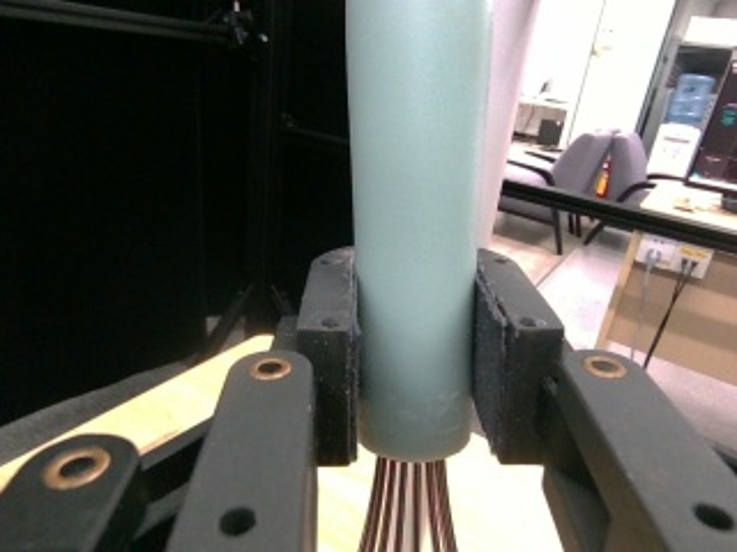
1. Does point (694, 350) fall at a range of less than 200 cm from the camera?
yes
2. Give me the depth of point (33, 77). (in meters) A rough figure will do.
I'd estimate 0.96 m.
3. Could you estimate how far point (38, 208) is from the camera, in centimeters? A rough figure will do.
Looks like 106 cm.
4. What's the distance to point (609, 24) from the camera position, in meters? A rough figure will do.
It's roughly 4.27 m from the lens.
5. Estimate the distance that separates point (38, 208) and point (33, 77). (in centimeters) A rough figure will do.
Straight line: 26 cm.
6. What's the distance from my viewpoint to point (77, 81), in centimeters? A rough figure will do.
Point (77, 81) sits about 103 cm away.
